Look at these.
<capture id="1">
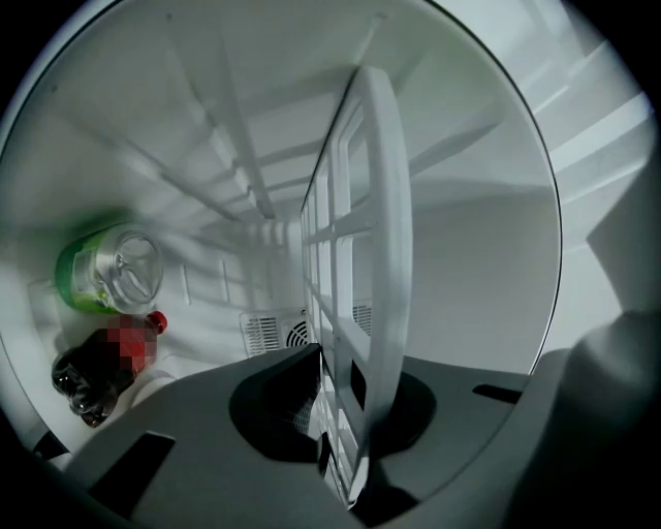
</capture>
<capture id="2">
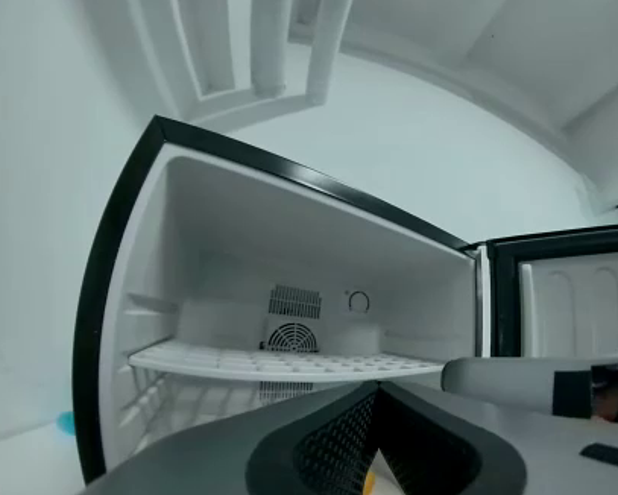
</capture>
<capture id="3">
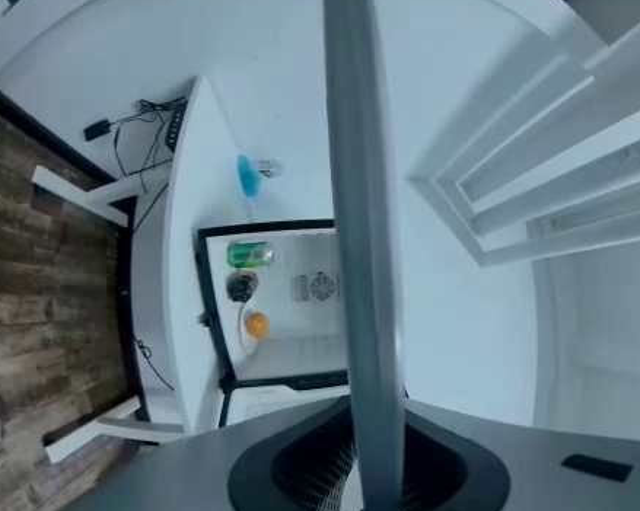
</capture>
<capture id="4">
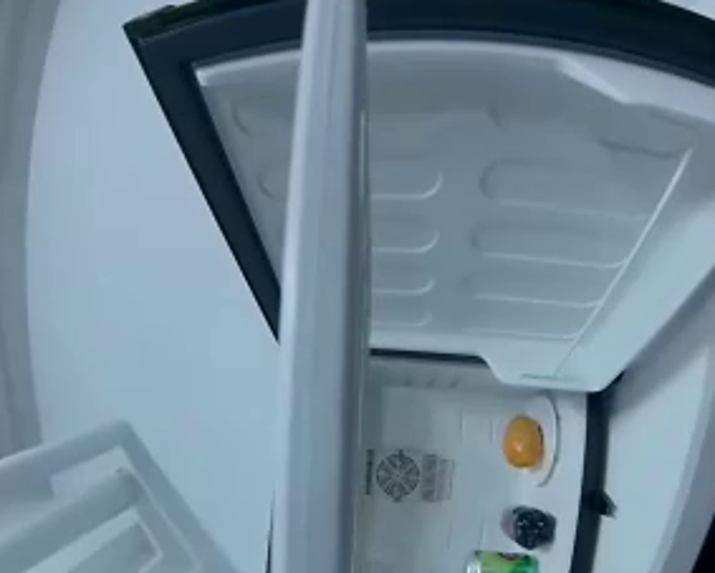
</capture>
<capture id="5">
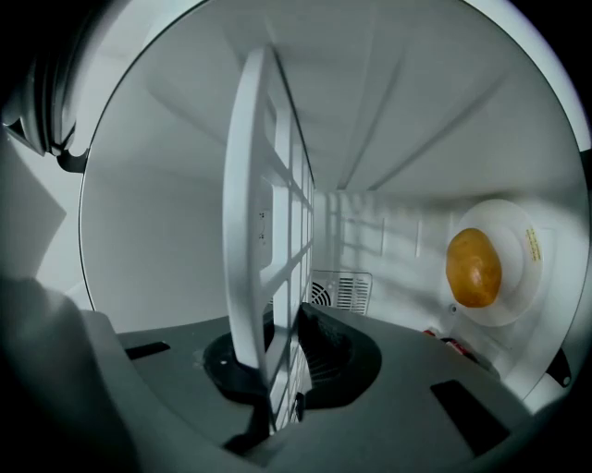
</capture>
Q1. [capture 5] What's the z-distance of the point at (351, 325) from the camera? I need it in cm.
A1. 6.7

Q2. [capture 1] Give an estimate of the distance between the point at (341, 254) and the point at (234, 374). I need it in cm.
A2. 7.3

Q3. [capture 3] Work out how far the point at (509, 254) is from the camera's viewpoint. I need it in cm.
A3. 81.4

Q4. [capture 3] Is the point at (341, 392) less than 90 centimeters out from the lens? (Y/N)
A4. Y

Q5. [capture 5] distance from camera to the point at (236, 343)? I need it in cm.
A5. 4.2

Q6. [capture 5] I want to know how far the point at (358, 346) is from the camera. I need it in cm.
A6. 5.1

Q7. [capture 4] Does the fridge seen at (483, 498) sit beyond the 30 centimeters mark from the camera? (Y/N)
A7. Y

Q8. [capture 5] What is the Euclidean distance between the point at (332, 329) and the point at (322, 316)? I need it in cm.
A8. 1.4

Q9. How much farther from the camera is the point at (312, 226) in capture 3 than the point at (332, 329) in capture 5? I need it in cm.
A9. 43.3

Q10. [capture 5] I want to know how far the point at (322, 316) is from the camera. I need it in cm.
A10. 8.0

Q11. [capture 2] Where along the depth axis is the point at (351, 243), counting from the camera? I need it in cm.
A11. 27.8

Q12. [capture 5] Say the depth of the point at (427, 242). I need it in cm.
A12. 22.7

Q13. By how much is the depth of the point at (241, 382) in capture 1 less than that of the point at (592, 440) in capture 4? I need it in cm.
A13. 40.1

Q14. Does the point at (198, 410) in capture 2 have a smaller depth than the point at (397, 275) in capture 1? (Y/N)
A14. N

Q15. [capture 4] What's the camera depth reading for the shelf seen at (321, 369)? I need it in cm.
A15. 6.5

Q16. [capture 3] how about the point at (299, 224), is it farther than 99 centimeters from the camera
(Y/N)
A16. N

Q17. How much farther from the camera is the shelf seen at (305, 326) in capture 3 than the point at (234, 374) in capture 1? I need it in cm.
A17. 66.3

